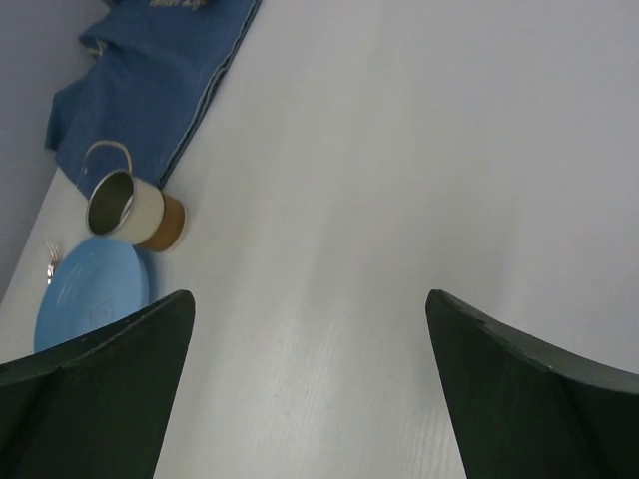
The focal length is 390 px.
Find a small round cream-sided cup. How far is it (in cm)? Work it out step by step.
Pixel: (130, 212)
Endpoints: (91, 197), (185, 223)
Size in the image = sqrt((185 - 91)**2 + (223 - 197)**2) = 98 px
Physical size ~ 10.6 cm
Distance = focal length * physical size / size in the image = 390 * 10.6 / 98 = 42.2 cm
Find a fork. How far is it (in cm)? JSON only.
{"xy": [54, 253], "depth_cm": 58.1}
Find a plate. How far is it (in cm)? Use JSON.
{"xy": [98, 286], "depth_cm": 50.4}
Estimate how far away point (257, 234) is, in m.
0.403
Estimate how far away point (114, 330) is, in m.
0.100
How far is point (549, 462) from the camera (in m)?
0.073
